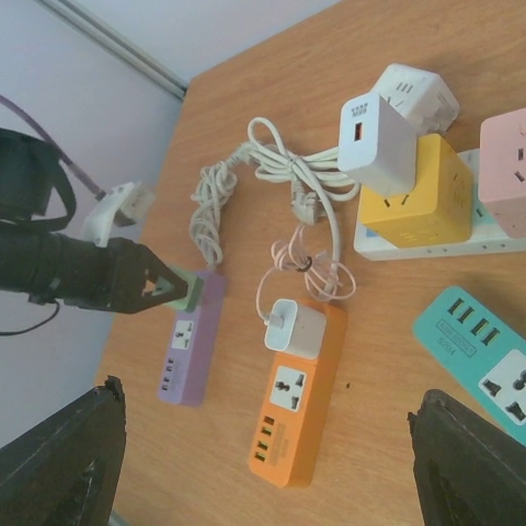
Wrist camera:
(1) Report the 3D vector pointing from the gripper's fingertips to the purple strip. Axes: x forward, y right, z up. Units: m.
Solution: 0.399, -0.087, -0.061
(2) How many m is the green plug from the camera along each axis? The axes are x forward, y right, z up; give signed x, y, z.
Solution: 0.482, -0.082, -0.035
